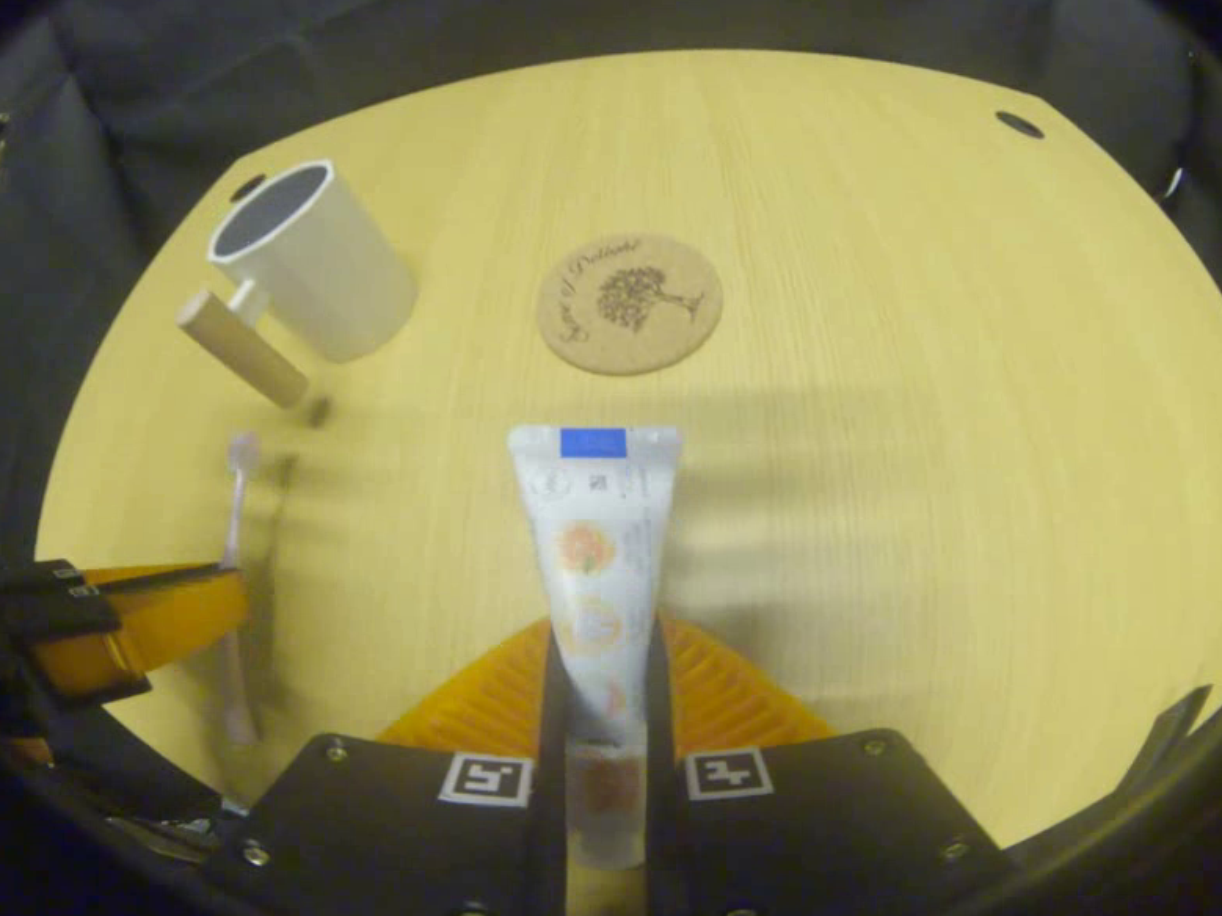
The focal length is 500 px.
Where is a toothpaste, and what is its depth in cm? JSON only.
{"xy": [596, 474], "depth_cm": 11.4}
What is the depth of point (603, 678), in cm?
11.4
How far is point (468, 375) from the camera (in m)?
0.245
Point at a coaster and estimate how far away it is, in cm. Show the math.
Location: (632, 301)
Edge pixels: (538, 304), (722, 304)
Size in the image = 722 - 538 = 184 px
Actual size ≈ 9.4 cm
Distance from the camera = focal length × actual size / size in the image = 500 × 9.4 / 184 = 25.5 cm
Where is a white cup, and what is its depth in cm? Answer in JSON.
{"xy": [305, 251], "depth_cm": 18.7}
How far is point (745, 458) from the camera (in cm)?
20.2
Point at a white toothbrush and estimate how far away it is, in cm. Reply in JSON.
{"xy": [242, 455], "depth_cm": 19.7}
